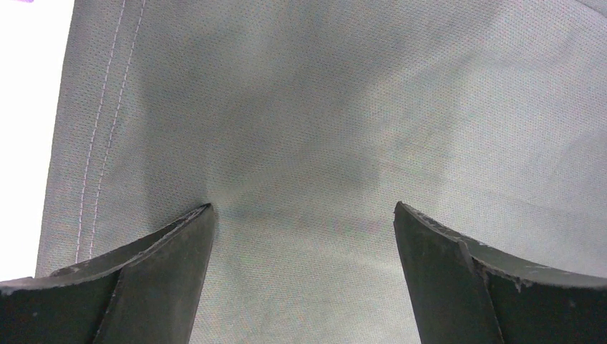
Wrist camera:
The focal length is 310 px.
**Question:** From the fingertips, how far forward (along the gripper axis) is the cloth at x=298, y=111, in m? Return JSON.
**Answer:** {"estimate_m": 0.032}

